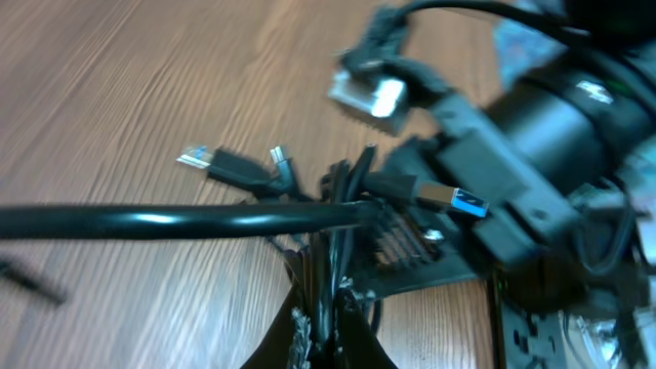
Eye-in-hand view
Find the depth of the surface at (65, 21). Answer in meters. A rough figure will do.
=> Around 0.50 m.
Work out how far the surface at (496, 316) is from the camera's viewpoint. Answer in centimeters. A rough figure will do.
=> I'd estimate 37 cm.
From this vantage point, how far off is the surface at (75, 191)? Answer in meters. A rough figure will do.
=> The camera is 0.38 m from the surface at (75, 191).
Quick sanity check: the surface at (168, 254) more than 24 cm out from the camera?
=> Yes.
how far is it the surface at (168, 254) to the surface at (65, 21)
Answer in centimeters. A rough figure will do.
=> I get 42 cm.
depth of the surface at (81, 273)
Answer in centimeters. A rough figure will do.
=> Somewhere near 34 cm.
